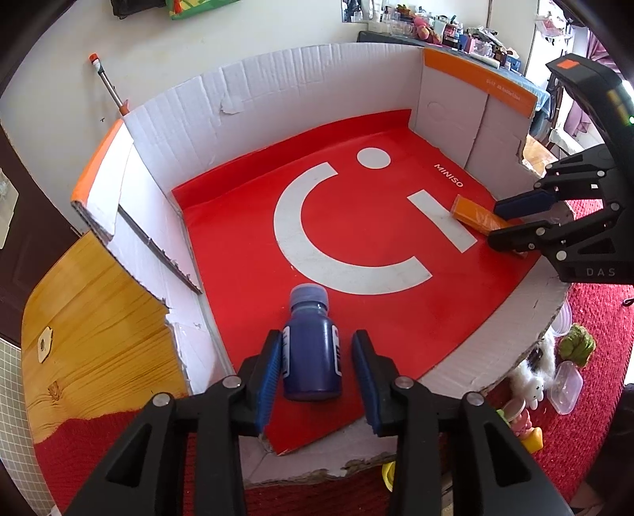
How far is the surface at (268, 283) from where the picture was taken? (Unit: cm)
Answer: 15.6 cm
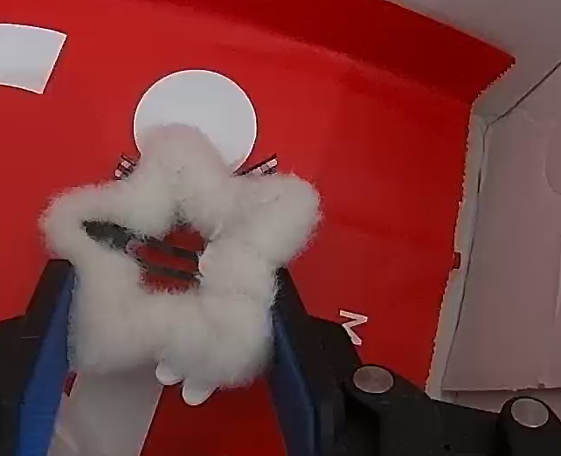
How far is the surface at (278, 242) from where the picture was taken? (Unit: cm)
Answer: 11.5 cm
